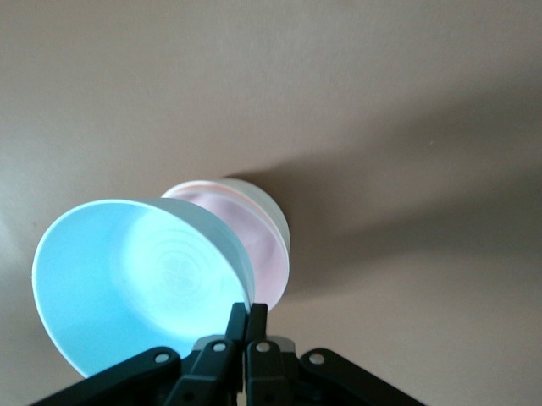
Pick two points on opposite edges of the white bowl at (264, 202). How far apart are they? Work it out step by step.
Actual size: about 9.4 cm
Edge pixels: (202, 180), (288, 277)
Size in the image = sqrt((288 - 202)^2 + (277 - 180)^2) = 130 px
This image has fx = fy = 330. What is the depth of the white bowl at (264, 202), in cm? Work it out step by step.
Depth = focal length * actual size / size in the image = 330 * 9.4 / 130 = 23.9 cm
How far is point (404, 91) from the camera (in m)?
0.211
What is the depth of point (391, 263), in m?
0.256
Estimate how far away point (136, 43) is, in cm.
25.6
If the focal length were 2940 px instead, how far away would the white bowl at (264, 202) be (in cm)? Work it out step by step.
Depth = focal length * actual size / size in the image = 2940 * 9.4 / 130 = 212.6 cm
